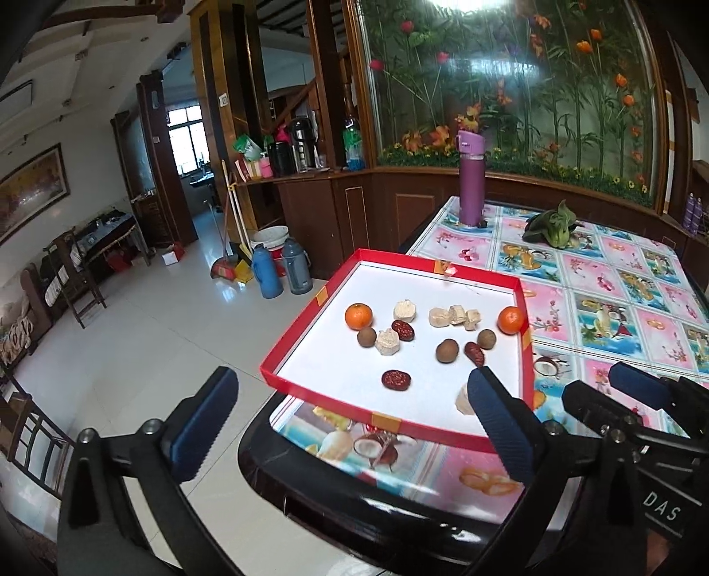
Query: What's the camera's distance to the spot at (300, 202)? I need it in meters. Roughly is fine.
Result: 1.6
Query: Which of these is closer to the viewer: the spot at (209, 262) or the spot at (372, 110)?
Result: spot at (372, 110)
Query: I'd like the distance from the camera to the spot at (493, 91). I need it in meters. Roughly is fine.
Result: 0.9
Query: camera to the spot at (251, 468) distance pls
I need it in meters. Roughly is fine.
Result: 0.2
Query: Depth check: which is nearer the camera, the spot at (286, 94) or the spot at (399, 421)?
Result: spot at (399, 421)
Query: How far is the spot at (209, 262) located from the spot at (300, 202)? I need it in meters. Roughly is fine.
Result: 1.4
